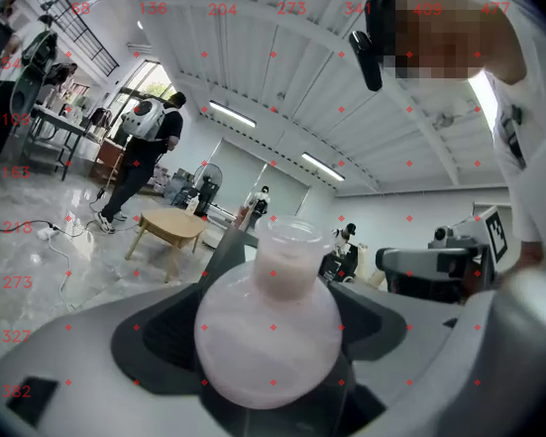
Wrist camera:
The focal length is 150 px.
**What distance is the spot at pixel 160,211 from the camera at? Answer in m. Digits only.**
1.24

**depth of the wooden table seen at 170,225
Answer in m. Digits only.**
1.09

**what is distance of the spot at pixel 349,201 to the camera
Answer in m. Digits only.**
4.50

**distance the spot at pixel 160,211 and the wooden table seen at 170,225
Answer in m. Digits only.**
0.31

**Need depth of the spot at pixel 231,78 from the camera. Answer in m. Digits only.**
2.12

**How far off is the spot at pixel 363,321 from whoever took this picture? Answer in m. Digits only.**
0.08

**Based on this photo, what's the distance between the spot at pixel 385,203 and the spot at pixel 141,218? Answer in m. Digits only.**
4.41

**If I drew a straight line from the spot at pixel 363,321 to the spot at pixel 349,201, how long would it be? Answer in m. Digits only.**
5.05

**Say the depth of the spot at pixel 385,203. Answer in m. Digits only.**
3.18

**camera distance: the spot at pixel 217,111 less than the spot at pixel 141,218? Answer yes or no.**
No

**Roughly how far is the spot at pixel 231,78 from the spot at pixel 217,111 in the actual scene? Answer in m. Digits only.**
1.62

